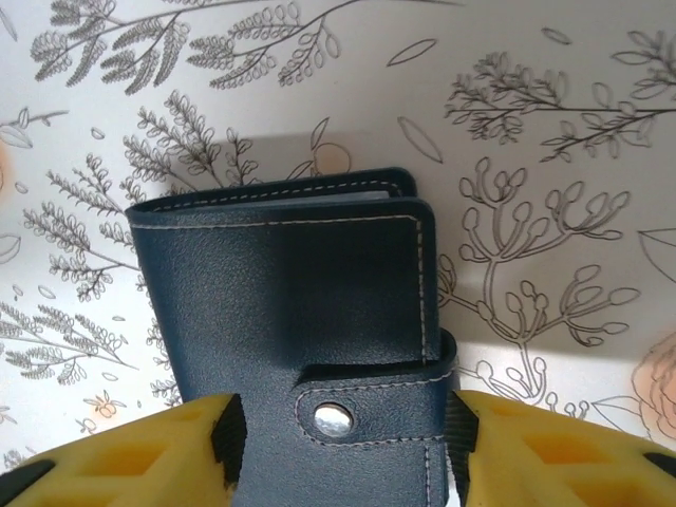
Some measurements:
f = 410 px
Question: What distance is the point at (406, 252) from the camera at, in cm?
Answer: Maybe 8.5 cm.

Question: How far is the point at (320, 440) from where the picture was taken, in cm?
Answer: It's roughly 10.4 cm from the lens.

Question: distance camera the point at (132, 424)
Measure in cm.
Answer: I'd say 7.4 cm.

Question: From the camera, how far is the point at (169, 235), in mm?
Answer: 95 mm, roughly.

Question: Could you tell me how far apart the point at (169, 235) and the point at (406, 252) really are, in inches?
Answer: Close to 2.1 in.

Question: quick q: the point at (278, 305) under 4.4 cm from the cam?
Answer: No.

